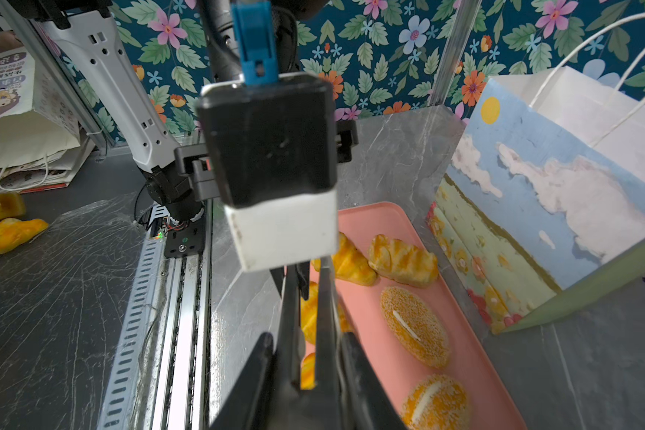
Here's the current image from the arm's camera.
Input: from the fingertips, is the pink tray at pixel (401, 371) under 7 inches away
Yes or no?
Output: No.
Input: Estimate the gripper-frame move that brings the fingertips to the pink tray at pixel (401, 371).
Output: 5.3 inches right, 10.3 inches down, 5.7 inches forward.
